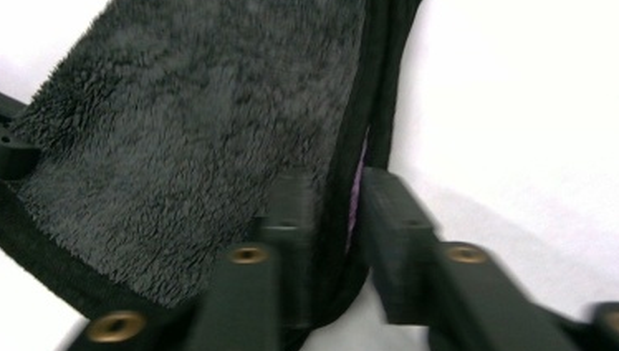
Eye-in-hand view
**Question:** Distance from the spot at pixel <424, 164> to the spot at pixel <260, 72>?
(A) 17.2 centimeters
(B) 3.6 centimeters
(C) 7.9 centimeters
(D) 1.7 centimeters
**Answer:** C

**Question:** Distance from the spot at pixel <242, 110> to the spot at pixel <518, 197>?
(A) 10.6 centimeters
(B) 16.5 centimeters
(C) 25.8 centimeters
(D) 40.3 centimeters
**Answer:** A

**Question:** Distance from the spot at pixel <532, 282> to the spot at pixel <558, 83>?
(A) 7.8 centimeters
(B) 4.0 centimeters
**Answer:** A

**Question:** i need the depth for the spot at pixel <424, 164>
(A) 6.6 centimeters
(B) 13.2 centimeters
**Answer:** B

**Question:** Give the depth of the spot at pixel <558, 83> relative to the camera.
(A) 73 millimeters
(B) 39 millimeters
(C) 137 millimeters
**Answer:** C

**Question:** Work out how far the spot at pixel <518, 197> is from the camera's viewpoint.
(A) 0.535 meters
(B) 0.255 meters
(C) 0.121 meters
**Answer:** C

